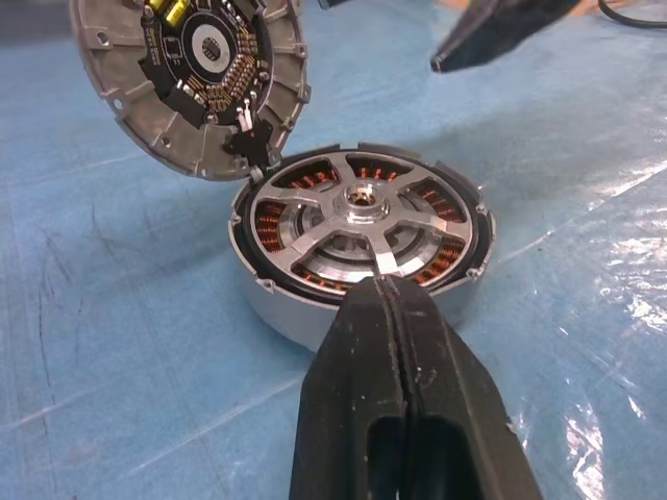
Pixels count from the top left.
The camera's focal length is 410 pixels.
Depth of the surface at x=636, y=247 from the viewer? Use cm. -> Roughly 19.0 cm.
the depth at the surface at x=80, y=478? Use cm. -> 11.5 cm, roughly.
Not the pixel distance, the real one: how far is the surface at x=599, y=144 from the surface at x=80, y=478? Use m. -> It comes to 0.309 m.
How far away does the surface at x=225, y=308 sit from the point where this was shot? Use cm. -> 15.9 cm.
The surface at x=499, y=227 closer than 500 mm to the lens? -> Yes.
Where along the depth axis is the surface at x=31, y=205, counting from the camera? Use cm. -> 20.5 cm, roughly.
